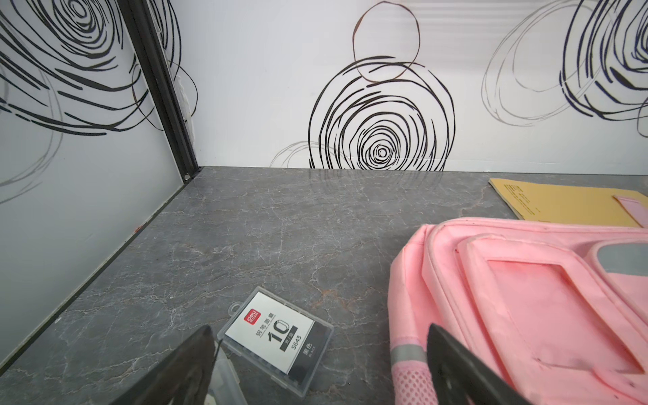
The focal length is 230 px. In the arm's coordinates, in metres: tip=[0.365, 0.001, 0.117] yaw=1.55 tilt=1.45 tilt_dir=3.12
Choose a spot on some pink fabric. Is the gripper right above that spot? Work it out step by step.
Pink fabric: pixel (500, 280)
Going straight down, the gripper lands: below the image
Error right in the image ≈ 0.151 m
Error up in the image ≈ 0.074 m
Image right, in the arm's axes = (cos(yaw), sin(yaw)) = (cos(1.55), sin(1.55)) = (0.021, 1.000)
Image up, in the arm's axes = (-sin(yaw), cos(yaw)) = (-1.000, 0.021)
Move = error right × image right + error up × image up = 0.151 × (0.021, 1.000) + 0.074 × (-1.000, 0.021) = (-0.071, 0.153) m
New position = tip + move = (0.365, 0.001) + (-0.071, 0.153) = (0.294, 0.154) m
Distance to move = √((-0.071)² + 0.153²) = 0.169 m
Lined up (within 0.02 m)? 0.169 ≥ 0.02, so no
